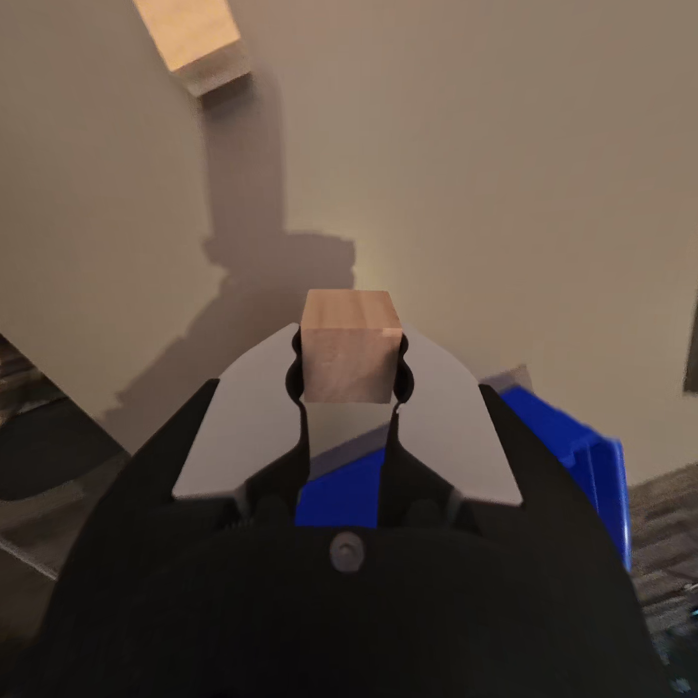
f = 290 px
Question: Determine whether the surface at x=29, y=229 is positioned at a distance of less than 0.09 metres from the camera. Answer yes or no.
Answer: No

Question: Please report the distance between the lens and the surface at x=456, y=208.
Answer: Roughly 0.229 metres

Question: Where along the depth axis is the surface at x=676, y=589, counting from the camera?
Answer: Roughly 2.269 metres

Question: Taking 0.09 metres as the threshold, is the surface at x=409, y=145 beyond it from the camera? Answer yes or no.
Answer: Yes

